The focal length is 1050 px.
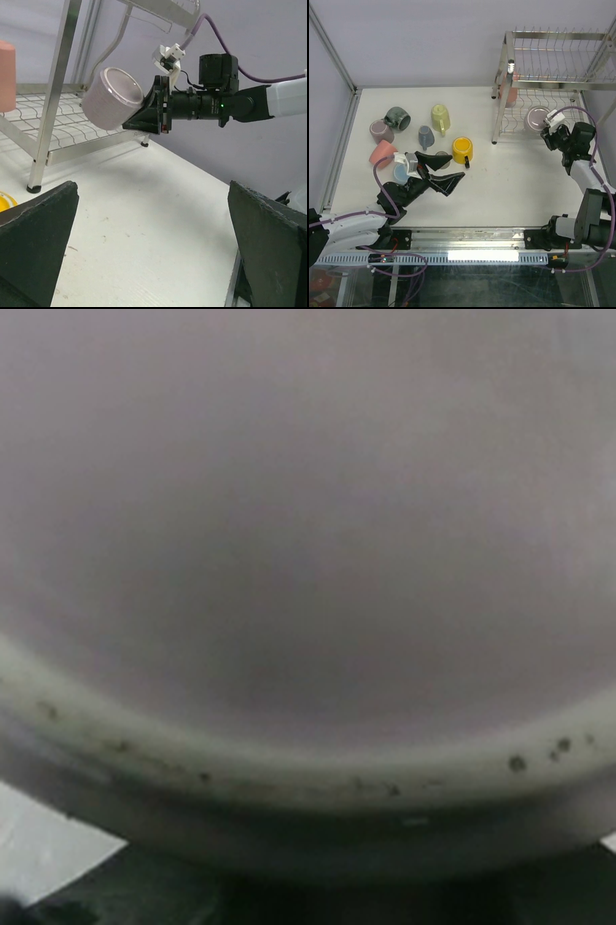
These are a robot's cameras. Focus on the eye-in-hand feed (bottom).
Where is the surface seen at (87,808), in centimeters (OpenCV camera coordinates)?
(-1.6, 1.4, 8.0)

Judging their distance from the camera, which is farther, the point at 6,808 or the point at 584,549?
the point at 6,808

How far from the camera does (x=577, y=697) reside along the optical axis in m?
0.07

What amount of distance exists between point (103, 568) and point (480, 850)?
35 mm

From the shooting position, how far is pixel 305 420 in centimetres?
7.8

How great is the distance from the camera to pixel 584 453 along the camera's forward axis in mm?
76

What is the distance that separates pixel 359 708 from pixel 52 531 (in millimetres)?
26

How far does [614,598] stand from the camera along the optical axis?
2.98 inches

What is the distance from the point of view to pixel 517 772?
75 millimetres

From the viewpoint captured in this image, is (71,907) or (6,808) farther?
(6,808)

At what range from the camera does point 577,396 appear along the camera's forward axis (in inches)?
2.99

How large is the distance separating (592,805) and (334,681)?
0.071 ft

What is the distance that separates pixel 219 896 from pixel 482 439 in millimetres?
40

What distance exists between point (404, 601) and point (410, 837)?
0.058 ft

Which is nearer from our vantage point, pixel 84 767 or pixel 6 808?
pixel 84 767

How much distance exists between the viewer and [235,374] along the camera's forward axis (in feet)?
0.26

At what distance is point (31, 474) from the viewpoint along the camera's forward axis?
78mm

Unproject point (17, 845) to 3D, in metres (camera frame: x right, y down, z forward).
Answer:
(-0.066, 0.053, 0.247)

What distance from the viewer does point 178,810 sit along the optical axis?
79 mm

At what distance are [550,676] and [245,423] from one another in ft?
0.10

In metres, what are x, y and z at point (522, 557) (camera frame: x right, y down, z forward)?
(0.016, -0.004, 0.076)
